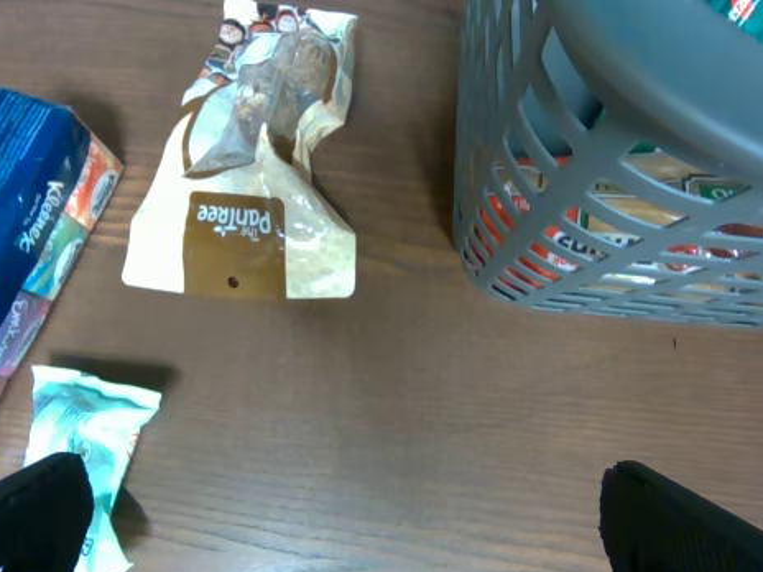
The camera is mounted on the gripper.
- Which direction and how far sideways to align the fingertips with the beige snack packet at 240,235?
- 0.065 metres to the left
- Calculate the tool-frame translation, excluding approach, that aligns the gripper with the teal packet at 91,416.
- 0.139 metres to the left and 0.116 metres down
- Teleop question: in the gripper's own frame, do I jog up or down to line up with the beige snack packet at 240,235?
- down
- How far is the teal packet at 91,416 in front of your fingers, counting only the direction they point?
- 0.163 metres
